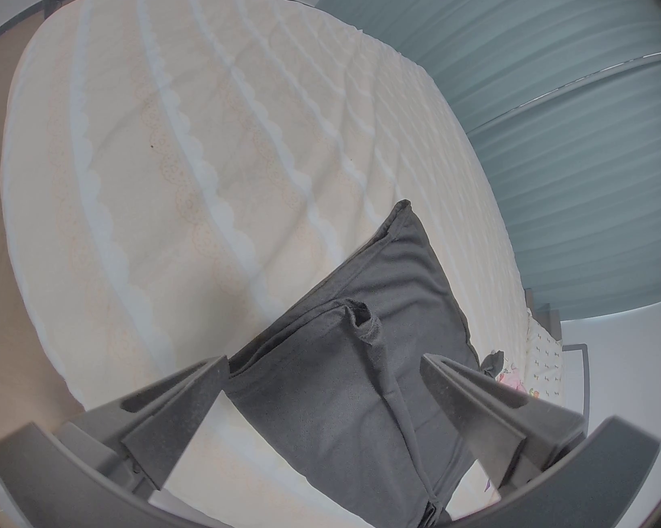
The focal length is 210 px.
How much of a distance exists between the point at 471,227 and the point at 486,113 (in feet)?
3.74

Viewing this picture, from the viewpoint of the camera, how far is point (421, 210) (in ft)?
1.02

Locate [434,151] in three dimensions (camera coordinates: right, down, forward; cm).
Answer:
(24.6, -26.2, 42.8)

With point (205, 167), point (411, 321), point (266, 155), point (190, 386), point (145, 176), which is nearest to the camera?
point (190, 386)

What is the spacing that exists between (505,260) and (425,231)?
2.503 ft

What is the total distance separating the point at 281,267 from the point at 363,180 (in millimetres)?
146

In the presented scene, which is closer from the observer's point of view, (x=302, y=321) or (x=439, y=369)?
(x=439, y=369)

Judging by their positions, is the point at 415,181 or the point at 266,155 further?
the point at 415,181

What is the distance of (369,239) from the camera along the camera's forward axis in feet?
0.72

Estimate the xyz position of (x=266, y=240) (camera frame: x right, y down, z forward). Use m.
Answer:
(-0.047, -0.018, 0.152)

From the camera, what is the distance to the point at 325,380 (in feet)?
0.51

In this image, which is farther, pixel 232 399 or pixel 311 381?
pixel 311 381

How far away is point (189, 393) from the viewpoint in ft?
0.19

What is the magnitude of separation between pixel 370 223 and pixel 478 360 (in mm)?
366

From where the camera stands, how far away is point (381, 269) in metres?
0.22

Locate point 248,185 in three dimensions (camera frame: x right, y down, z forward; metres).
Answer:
(-0.063, -0.061, 0.150)

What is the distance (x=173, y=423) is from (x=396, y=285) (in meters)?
0.22

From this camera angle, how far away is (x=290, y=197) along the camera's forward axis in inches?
6.73

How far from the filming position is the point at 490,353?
1.426 ft

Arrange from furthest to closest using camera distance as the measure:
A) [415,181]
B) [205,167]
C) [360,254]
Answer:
[415,181] → [360,254] → [205,167]

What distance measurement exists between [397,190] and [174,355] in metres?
0.30

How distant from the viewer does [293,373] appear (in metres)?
0.14

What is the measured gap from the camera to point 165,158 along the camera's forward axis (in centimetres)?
11.2
